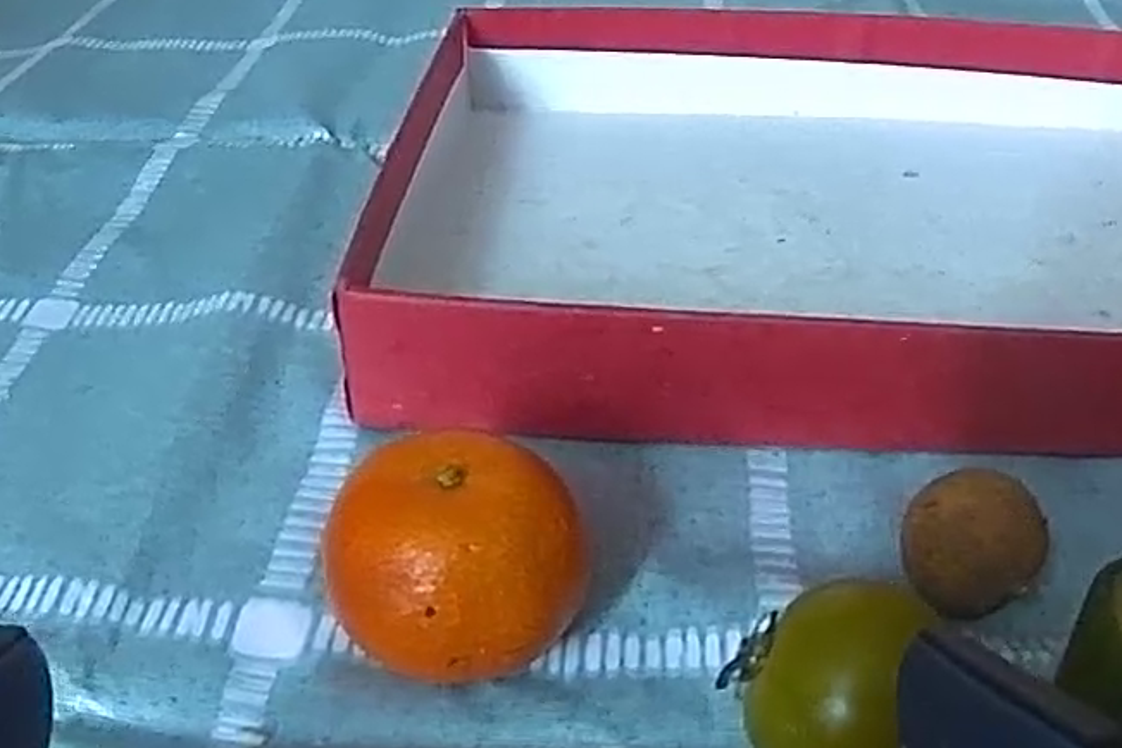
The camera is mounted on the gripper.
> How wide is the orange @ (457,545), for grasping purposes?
Approximately 43 mm.
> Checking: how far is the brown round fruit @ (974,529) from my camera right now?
Its depth is about 209 mm.
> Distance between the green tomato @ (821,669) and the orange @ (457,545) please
They're about 59 mm apart.
